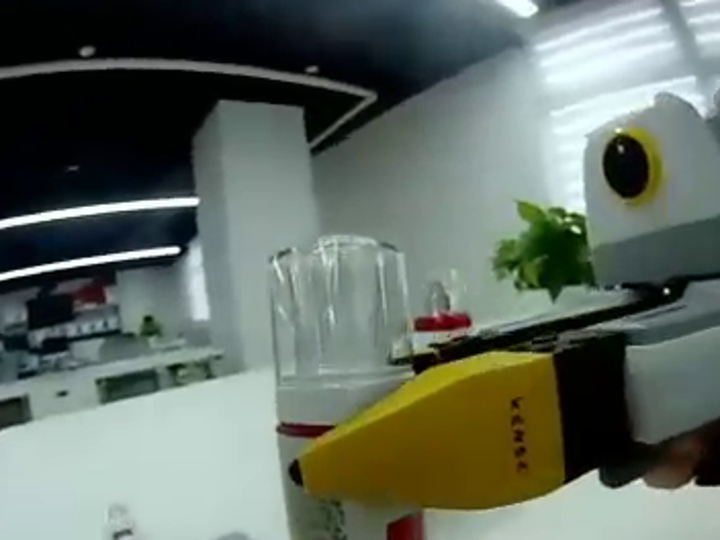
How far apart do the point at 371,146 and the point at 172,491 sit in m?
3.607

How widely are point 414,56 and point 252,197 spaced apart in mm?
1556

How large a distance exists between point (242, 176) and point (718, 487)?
9.968 ft

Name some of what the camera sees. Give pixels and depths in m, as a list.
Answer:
- plant [549,244]: 0.993 m
- white table [91,477]: 0.383 m

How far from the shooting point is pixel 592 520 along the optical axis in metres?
0.200

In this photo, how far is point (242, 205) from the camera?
288.7 cm

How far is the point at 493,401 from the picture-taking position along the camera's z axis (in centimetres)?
7.0

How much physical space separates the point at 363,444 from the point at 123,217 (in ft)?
18.818

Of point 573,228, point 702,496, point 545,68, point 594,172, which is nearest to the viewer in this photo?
point 594,172

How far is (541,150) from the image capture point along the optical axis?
253.1 cm

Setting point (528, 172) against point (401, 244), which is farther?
point (401, 244)

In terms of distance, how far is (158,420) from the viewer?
656 mm

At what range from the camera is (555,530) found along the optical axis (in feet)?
0.654

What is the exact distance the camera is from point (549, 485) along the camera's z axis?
0.068 m

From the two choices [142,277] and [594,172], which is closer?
[594,172]

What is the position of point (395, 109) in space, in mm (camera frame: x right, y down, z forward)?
(293, -1354, 3448)

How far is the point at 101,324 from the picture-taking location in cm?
453.8

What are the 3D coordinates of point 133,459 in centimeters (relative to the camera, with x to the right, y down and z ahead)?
(-28.1, 21.9, 44.2)
